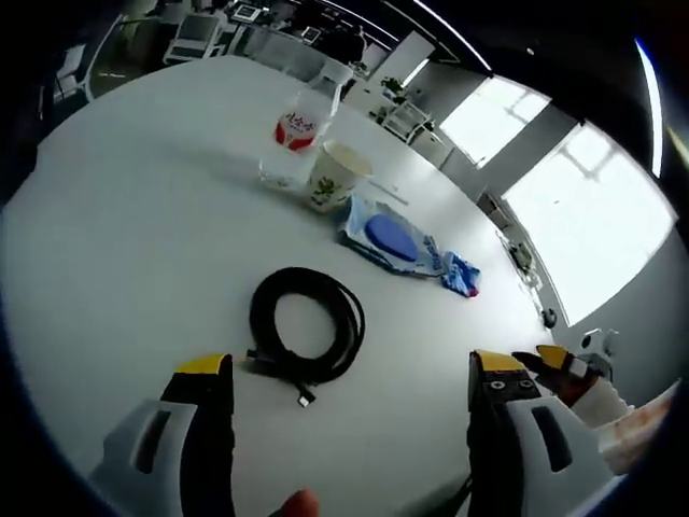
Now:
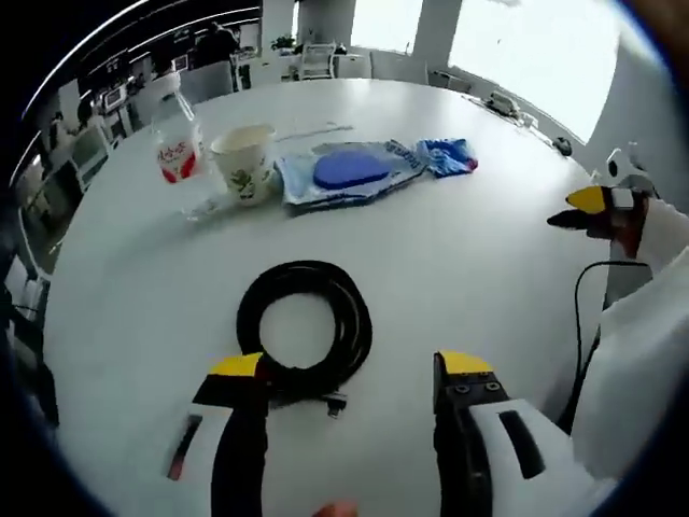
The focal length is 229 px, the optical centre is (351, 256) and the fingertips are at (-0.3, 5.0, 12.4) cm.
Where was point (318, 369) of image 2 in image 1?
[305, 362]
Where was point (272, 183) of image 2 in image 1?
[340, 207]
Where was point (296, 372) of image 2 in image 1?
[290, 355]
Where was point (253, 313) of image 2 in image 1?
[275, 291]
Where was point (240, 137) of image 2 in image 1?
[344, 154]
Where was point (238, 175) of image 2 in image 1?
[327, 182]
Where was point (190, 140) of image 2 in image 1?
[318, 128]
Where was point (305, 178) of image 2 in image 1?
[361, 220]
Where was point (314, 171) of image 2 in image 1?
[369, 221]
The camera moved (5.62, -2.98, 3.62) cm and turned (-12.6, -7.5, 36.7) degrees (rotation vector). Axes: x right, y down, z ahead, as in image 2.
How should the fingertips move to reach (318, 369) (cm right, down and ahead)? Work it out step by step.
Match in image 1: (305, 362)
Lens distortion: too large to triangulate
Depth by eye ≈ 14.4 cm
Right of the camera ≈ -2.3 cm
Down from the camera ≈ 7.9 cm
From the fingertips = (right, down, depth) - fingertips = (-2.3, 7.9, 14.4) - (-0.3, 5.0, 12.4) = (-2.0, 2.9, 2.0) cm
Is that point where the fingertips would close? no
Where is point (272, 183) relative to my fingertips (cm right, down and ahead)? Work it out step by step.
Match in image 1: (340, 207)
Lens distortion: too large to triangulate
Depth by eye ≈ 25.3 cm
Right of the camera ≈ -9.4 cm
Down from the camera ≈ -8.7 cm
From the fingertips = (right, down, depth) - fingertips = (-9.4, -8.7, 25.3) - (-0.3, 5.0, 12.4) = (-9.1, -13.7, 12.9) cm
Is that point where the fingertips would close? no
